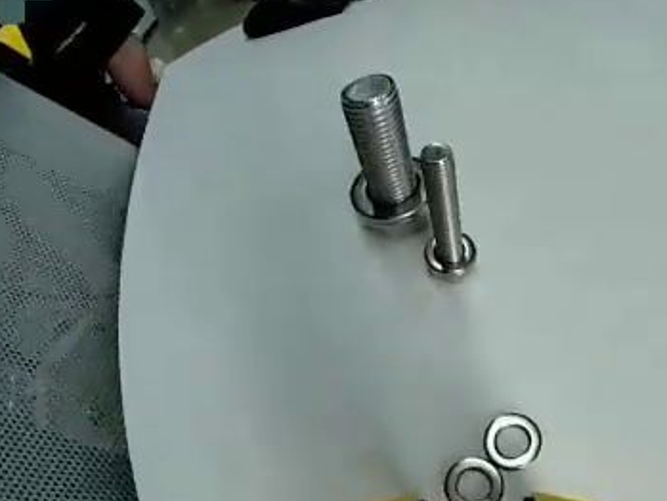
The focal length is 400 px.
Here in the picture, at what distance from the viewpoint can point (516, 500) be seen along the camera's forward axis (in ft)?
0.333

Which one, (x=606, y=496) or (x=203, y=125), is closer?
(x=606, y=496)

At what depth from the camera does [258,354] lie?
16.5 centimetres

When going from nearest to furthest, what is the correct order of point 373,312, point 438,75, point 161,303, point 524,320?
point 524,320
point 373,312
point 161,303
point 438,75

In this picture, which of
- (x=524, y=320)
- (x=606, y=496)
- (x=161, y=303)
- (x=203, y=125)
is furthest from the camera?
(x=203, y=125)

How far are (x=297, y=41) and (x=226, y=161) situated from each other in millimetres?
164

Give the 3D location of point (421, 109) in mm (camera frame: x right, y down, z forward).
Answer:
(46, -83, 223)

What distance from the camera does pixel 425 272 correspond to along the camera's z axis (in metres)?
0.160

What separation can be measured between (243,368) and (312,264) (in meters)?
0.054

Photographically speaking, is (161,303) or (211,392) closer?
(211,392)

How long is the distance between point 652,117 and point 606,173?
6.8 cm

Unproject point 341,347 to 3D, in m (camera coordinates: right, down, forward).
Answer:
(0.002, 0.037, 0.154)

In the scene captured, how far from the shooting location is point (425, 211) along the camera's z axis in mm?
164

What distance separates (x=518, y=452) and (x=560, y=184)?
0.399 feet

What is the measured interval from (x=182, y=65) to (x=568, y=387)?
19.22 inches

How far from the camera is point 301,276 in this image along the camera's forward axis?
18.0 cm

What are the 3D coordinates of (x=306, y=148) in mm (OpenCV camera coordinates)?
(-18, -59, 232)

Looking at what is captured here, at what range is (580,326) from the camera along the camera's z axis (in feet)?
0.413

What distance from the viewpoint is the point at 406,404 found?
0.133m

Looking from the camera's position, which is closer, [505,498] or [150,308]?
[505,498]

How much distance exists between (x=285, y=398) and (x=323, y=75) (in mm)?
226

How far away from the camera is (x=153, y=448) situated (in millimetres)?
160

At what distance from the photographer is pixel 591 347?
12.0 centimetres
